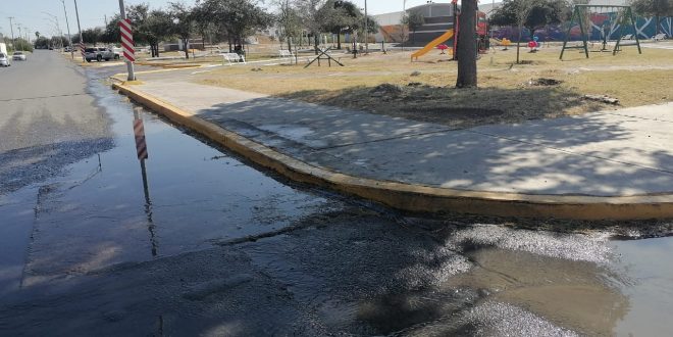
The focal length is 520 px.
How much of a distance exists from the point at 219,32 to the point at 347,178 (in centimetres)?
5009

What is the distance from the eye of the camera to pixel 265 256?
4105 mm

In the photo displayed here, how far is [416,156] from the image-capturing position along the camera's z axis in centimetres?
647

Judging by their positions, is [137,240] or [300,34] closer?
[137,240]

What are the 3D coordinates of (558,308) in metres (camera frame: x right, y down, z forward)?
(1.36, 0.86, 3.21)

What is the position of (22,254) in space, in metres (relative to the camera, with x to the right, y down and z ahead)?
(-2.57, 0.71, 4.28)

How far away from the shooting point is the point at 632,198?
4668 millimetres

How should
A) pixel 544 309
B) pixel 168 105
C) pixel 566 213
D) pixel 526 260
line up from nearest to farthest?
1. pixel 544 309
2. pixel 526 260
3. pixel 566 213
4. pixel 168 105

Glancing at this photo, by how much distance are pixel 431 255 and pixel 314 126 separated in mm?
5313

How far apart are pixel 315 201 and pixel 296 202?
20 centimetres

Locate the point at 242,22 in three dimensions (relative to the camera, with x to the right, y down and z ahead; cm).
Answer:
(-825, -1270, 4569)

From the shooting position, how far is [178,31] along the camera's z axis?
166 feet

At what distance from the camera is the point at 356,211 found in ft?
16.6

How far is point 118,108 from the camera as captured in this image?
14484mm

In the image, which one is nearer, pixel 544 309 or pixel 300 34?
pixel 544 309

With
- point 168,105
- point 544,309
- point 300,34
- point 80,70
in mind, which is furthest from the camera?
point 300,34

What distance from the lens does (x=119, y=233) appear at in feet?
15.3

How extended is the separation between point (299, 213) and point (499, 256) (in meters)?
1.94

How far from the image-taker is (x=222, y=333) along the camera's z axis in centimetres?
306

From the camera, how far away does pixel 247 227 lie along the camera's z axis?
4.75m

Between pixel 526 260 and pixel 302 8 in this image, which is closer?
pixel 526 260

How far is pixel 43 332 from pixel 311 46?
75.3m

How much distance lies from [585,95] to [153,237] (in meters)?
9.32
